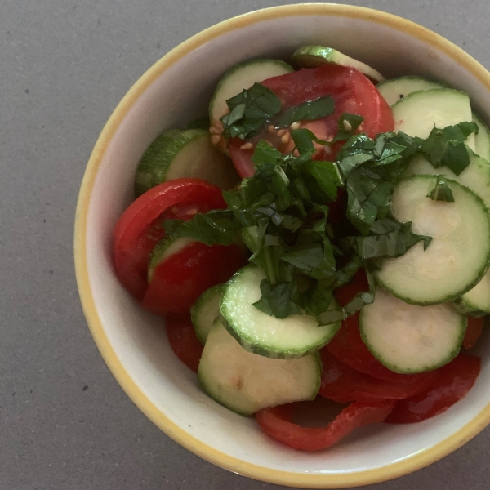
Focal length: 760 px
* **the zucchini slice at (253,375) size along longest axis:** 38 millimetres.
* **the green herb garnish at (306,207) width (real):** 94 millimetres.
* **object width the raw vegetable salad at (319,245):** 115 millimetres.
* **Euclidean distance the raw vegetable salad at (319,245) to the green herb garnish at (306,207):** 13 millimetres.
